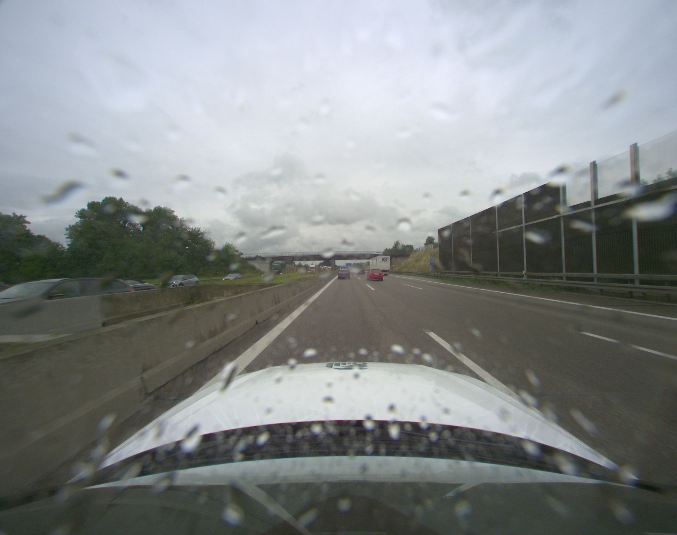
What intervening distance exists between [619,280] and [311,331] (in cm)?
1647

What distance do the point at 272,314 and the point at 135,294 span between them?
4.26 meters

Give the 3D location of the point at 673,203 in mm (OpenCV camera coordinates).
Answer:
(14134, -2640, 10844)

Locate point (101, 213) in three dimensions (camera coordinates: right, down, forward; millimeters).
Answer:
(-75796, -16295, 79609)

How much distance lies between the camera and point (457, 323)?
274 inches

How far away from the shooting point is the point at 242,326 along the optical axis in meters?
5.63

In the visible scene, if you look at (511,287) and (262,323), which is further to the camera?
(511,287)

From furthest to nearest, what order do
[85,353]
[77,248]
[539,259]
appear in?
1. [77,248]
2. [539,259]
3. [85,353]

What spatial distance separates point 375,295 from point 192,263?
236ft

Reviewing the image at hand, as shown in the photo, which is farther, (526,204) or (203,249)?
(203,249)

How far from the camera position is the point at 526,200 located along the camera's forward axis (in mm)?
19654

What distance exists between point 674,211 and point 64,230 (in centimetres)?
10308

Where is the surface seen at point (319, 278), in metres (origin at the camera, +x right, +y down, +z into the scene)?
(-2.14, 1.13, 23.15)

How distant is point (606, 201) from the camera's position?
13.6 metres

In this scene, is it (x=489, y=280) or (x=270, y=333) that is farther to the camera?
(x=489, y=280)

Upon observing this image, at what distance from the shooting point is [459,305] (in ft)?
33.9

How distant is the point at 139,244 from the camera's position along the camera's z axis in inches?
2816

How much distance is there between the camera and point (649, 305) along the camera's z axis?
31.7 ft

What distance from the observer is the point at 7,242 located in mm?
64124

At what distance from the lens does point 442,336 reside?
5.66 meters

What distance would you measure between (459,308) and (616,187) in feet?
39.3

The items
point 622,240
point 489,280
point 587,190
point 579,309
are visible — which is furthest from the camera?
point 489,280

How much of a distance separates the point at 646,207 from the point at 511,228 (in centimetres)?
920
